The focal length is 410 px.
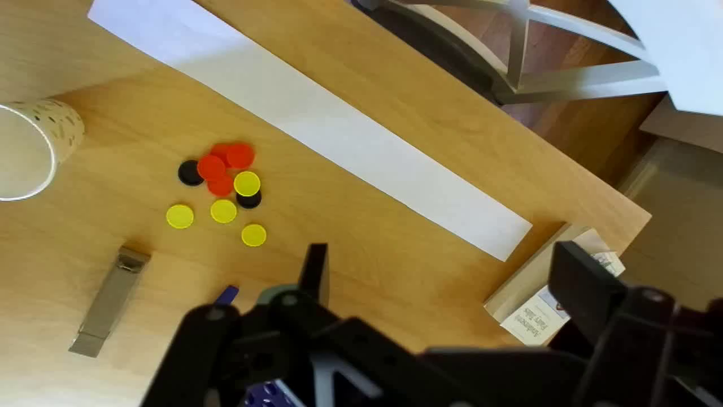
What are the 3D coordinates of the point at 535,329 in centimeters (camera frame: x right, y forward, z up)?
(26.8, 65.1, -19.2)

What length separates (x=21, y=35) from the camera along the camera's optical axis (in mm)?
425

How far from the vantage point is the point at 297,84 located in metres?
0.493

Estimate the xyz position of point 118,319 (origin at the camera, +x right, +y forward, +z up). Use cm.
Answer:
(-33.1, 55.7, -15.2)

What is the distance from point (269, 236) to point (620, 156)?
163.0 cm

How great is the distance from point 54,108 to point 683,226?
1.717 m

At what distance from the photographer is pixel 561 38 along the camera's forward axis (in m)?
1.486

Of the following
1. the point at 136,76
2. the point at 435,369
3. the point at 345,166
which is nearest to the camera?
the point at 435,369

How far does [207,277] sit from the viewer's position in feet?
1.843

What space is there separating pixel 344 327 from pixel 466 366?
0.094 ft

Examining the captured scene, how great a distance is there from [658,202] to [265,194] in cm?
155.2

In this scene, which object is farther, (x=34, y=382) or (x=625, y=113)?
(x=625, y=113)

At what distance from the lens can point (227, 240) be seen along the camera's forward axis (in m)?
0.548

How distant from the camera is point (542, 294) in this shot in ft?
2.042

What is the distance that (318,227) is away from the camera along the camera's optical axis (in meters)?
0.569

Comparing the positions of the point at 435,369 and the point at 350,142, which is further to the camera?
the point at 350,142

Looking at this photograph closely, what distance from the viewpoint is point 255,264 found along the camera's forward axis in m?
0.570

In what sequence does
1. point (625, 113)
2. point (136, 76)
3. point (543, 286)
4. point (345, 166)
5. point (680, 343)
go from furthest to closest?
point (625, 113) > point (543, 286) > point (345, 166) > point (136, 76) > point (680, 343)

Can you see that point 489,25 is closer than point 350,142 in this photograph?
No

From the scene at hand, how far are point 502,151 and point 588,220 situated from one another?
204 millimetres

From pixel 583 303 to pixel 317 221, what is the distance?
0.449 m

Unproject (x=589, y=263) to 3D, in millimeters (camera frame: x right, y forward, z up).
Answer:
(75, 138, -19)

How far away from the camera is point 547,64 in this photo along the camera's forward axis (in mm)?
1512
